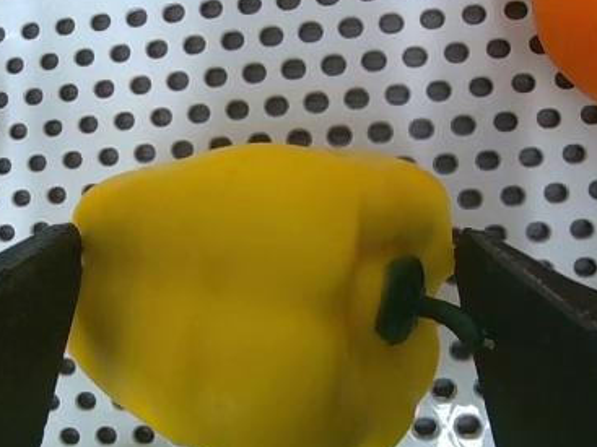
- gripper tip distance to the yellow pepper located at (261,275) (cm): 2.7
